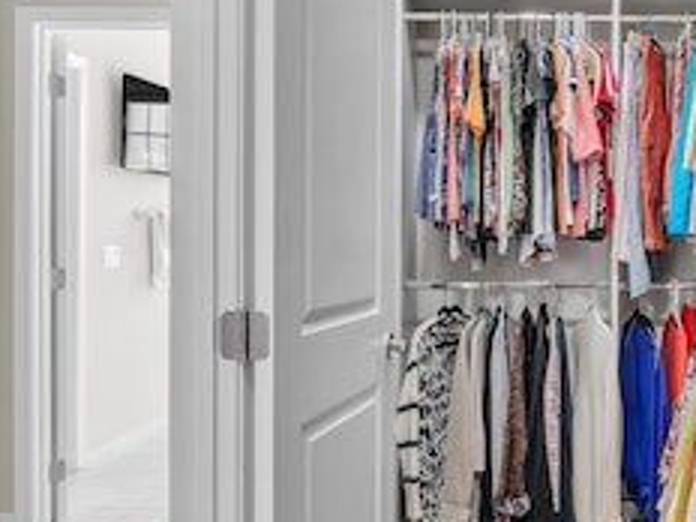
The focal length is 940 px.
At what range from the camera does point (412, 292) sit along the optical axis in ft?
11.4

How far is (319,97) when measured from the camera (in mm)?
1954

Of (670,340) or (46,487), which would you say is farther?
(46,487)

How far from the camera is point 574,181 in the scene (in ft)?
9.93

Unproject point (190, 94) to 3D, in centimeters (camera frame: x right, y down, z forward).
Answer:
(-25, -29, 173)

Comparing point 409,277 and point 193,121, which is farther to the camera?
point 409,277

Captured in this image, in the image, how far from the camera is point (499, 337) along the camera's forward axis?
3.05m

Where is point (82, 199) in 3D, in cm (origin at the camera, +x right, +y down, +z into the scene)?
(-119, -30, 486)

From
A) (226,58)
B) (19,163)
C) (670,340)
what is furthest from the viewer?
(19,163)

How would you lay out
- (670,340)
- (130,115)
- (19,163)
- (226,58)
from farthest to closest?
(130,115), (19,163), (670,340), (226,58)

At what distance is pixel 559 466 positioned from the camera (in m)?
3.01

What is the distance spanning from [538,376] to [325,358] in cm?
126

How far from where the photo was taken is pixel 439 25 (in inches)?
136

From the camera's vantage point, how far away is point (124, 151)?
5308 millimetres

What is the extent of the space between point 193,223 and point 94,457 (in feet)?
12.1

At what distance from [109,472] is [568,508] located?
2.69 m

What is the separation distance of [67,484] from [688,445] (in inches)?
118

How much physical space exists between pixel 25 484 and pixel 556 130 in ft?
7.97

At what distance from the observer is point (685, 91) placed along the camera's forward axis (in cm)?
283

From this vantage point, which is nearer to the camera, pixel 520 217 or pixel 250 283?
pixel 250 283

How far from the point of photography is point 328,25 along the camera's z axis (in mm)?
1993

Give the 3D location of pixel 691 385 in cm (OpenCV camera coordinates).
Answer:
(87, 32, 226)

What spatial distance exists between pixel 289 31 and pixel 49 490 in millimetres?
2856
